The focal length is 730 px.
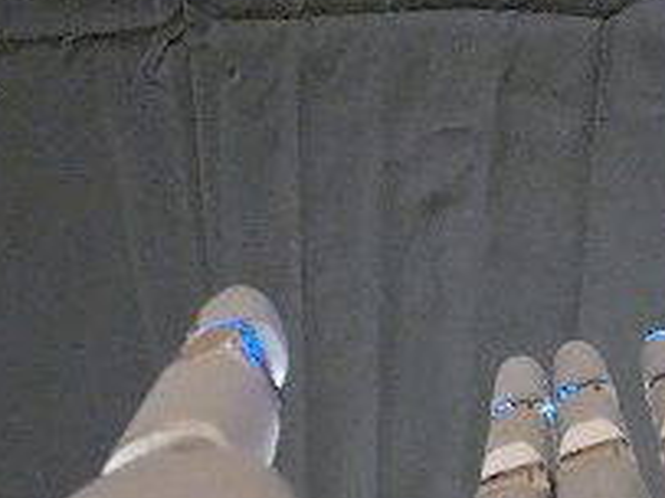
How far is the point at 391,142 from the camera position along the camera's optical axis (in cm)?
72.2

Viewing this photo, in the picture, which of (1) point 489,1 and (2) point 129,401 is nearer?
(1) point 489,1

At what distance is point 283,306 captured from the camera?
780 millimetres

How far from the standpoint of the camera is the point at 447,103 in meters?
0.70

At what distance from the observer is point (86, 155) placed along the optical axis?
80.5 cm

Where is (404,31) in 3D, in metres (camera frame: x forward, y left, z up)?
(0.699, -0.072, 0.184)

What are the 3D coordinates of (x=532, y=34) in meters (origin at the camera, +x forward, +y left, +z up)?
(0.674, -0.187, 0.178)

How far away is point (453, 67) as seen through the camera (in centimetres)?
69.4

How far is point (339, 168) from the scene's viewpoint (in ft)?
2.43

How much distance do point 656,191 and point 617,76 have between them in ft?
0.34

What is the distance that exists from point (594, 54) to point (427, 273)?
0.802 ft

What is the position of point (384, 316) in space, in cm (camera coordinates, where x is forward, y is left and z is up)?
(75.2, -5.8, -6.6)

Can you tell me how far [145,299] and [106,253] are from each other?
0.201 feet

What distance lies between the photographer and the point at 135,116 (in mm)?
782

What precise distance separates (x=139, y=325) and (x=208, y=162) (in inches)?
7.48

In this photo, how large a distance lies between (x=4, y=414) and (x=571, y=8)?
0.75 m

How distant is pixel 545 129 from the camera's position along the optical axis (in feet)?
2.23

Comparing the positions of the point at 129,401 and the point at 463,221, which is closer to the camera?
the point at 463,221

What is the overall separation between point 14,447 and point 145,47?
46.7 cm

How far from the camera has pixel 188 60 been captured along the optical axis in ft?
2.47

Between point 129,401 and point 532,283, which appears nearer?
point 532,283
